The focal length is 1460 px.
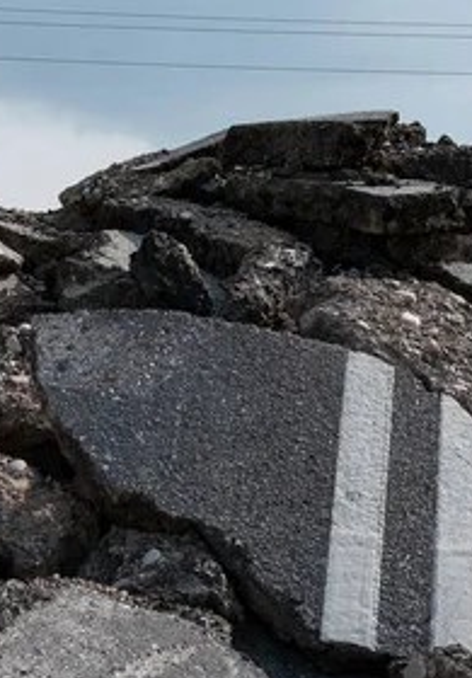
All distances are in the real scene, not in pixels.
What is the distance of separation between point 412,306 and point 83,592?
4.62 feet

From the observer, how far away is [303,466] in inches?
107

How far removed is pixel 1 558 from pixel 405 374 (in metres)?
1.01

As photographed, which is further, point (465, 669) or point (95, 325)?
point (95, 325)

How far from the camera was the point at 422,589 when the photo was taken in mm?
2528

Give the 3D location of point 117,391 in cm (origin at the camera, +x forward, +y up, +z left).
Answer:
(284, -10, 23)

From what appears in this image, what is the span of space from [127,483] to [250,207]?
67.3 inches

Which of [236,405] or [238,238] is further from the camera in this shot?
[238,238]

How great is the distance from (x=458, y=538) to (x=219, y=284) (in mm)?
1173

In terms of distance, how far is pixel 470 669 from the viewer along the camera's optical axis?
2146 mm

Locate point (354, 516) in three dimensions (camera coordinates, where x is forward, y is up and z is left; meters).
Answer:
(2.63, -0.32, -0.21)

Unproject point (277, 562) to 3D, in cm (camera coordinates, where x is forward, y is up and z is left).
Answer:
(248, -37, -7)

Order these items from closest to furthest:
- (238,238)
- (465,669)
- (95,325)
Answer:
(465,669) < (95,325) < (238,238)

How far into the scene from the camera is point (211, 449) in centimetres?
272

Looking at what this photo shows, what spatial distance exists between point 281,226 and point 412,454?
1357 millimetres

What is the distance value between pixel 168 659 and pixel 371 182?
2184mm

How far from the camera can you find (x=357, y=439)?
9.32 feet

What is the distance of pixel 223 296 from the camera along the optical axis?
3543mm

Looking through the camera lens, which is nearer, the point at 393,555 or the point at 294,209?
the point at 393,555

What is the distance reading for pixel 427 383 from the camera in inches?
125

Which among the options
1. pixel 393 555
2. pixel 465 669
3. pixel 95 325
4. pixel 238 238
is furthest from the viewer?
pixel 238 238

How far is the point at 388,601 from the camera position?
2.47 metres

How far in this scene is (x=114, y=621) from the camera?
2.30 m
